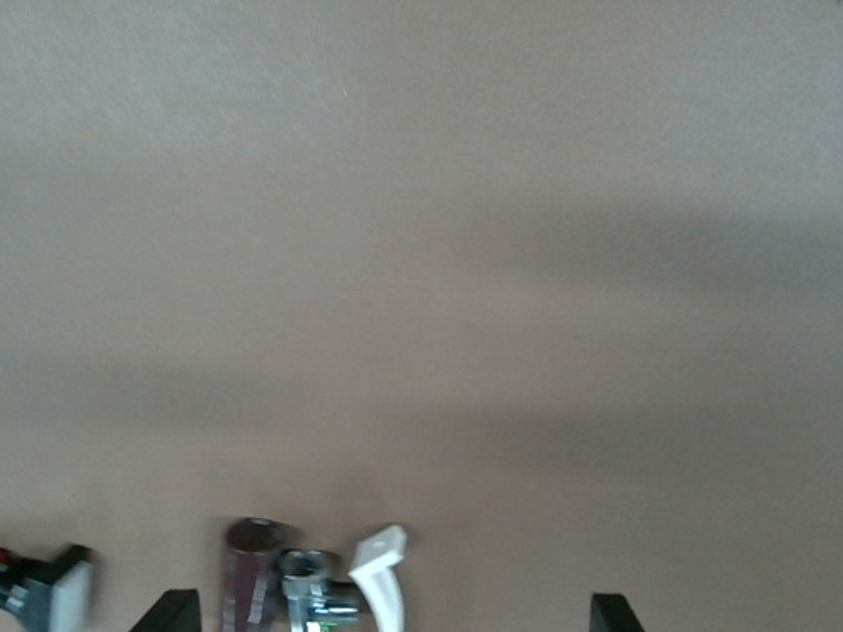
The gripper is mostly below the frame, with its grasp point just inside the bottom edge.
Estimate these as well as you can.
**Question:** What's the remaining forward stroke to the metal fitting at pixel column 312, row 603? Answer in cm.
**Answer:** 17.1 cm

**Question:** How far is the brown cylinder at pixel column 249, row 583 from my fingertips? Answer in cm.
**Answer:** 18.4 cm

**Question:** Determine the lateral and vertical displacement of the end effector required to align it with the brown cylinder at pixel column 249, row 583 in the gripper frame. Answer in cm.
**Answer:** left by 8.2 cm, down by 5.2 cm

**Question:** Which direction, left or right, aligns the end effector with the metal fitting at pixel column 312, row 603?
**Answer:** left

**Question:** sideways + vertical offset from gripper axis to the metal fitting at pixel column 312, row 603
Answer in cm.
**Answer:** left by 5.4 cm, down by 6.9 cm

